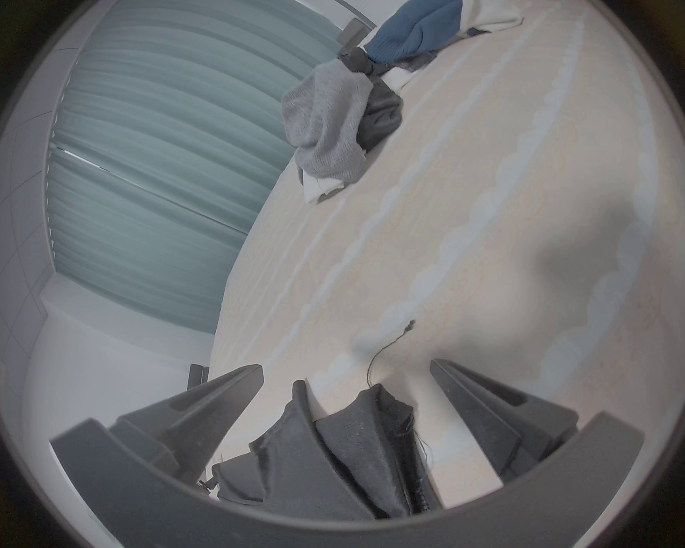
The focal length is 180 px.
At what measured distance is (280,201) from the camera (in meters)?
0.582

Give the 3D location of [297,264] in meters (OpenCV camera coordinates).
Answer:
(-0.065, -0.014, 0.264)

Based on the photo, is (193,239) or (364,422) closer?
(364,422)

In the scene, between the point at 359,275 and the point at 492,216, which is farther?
the point at 359,275

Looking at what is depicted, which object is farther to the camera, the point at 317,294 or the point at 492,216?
the point at 317,294

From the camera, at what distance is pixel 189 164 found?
913 mm

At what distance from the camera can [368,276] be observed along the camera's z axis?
0.474 feet

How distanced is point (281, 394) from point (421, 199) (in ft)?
0.790

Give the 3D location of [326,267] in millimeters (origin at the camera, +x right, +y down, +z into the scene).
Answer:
(-16, -8, 197)

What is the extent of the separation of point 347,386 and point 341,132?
24.2 cm

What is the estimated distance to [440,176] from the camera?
0.385 feet

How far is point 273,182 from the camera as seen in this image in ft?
3.944

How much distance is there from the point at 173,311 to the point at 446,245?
2.571 m

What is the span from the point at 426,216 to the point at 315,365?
153mm

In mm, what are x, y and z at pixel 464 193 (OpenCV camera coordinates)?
(78, -51, 99)

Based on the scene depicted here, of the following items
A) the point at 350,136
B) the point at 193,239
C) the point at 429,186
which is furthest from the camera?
the point at 193,239

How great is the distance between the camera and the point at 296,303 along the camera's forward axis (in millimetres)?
225

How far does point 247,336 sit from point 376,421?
1.208 feet

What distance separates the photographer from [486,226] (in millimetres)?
84

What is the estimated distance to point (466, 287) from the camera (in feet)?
0.280

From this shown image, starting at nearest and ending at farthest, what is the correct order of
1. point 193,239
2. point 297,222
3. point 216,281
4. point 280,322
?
point 280,322 → point 297,222 → point 193,239 → point 216,281

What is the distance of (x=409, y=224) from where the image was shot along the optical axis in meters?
0.129
